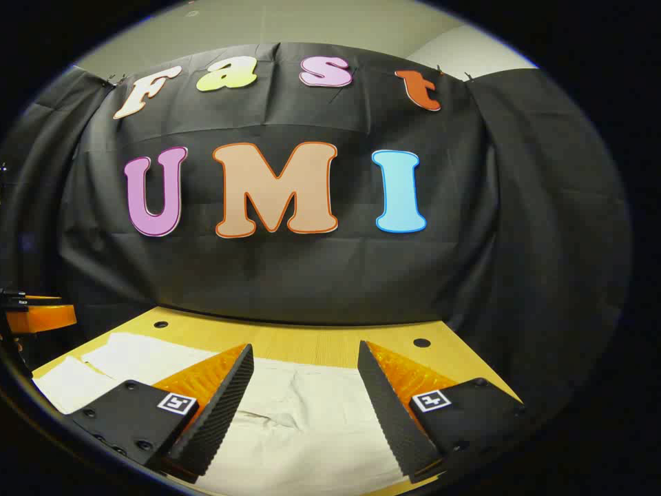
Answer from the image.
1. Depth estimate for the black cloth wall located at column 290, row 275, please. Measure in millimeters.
640
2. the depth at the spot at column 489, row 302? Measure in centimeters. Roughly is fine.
66
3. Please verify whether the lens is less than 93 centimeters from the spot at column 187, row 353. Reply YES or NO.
YES
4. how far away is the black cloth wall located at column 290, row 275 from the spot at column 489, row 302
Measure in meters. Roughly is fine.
0.74
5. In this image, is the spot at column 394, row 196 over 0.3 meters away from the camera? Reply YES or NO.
YES
